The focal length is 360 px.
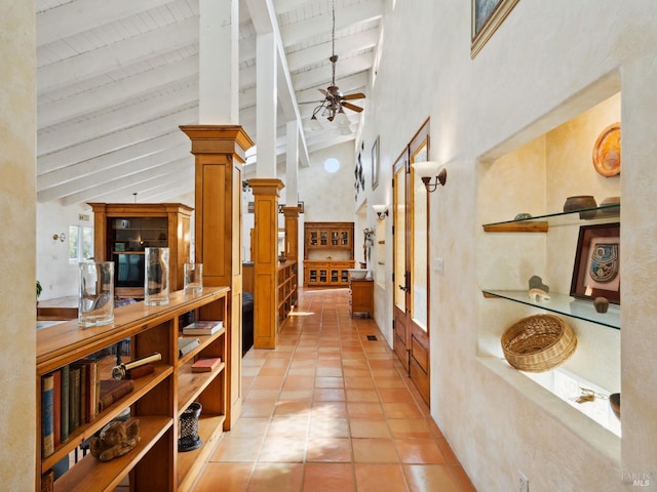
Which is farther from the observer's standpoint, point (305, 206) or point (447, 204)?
point (305, 206)

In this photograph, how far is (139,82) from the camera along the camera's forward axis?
552 centimetres

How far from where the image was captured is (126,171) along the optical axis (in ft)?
28.9

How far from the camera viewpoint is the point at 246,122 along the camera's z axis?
9.17 metres

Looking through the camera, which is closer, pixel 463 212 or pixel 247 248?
pixel 463 212

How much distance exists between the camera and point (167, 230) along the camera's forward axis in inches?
233

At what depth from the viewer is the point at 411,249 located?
388cm

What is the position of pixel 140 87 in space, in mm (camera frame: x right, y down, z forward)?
(-2902, -2443, 5551)

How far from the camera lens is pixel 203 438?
2275 millimetres

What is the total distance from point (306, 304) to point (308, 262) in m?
3.99

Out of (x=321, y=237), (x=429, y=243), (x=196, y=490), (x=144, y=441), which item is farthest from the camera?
(x=321, y=237)

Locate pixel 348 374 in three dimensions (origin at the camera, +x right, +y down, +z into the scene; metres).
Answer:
(0.21, 1.36, 3.80)

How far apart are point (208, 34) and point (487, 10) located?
79.8 inches

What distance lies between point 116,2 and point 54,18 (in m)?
0.67

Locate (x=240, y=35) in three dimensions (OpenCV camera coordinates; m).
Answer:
(-1.40, -3.37, 5.76)

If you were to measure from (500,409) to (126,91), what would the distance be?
6307mm

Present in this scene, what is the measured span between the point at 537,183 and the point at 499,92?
598 mm

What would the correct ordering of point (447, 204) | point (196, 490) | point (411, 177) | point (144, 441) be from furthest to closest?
point (411, 177) > point (447, 204) > point (196, 490) > point (144, 441)

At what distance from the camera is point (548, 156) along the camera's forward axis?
201cm

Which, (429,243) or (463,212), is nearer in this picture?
(463,212)

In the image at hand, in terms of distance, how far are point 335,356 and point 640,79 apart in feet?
13.1

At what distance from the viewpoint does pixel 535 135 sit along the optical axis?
156 centimetres

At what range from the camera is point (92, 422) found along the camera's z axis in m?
1.24
